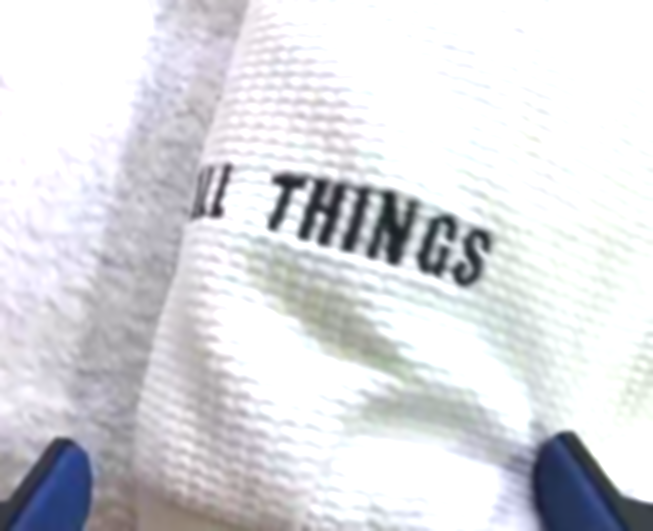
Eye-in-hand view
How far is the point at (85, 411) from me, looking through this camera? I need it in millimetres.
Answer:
About 135 mm.
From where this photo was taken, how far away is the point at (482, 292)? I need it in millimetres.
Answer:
About 102 mm.
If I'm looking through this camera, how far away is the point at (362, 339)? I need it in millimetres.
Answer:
About 99 mm.
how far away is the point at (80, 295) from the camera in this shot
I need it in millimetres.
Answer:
About 136 mm.
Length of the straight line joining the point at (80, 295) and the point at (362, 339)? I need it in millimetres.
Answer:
About 74 mm.
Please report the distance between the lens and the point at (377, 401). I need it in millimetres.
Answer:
About 100 mm.
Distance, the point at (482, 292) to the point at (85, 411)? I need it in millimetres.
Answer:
About 94 mm.
